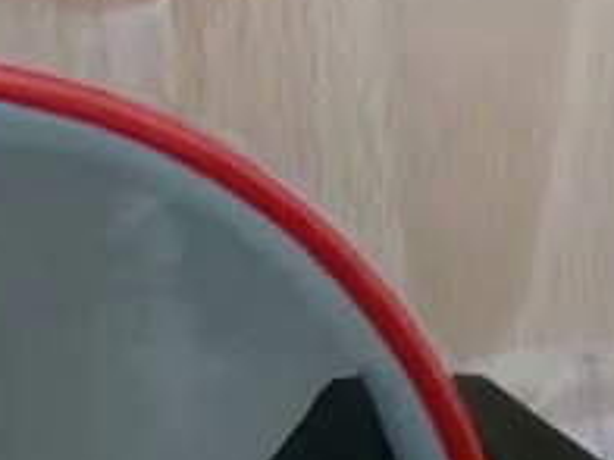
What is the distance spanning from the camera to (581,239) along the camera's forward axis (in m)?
0.173

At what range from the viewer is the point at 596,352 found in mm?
175

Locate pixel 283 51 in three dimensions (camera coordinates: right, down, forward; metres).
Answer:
(-0.004, -0.029, 0.168)

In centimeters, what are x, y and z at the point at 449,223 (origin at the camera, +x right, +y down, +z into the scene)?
(2.4, -0.1, 17.2)

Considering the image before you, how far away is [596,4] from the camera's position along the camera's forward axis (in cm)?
16.8

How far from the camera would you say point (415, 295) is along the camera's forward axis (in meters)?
0.174

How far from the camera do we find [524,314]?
174mm

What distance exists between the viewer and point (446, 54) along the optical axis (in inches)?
6.64

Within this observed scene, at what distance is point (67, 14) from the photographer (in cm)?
16.6

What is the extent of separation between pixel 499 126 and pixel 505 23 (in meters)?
0.017

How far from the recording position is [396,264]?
0.568ft

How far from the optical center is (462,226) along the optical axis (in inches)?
6.78

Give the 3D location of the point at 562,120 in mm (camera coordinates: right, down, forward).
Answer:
(43, -18, 170)
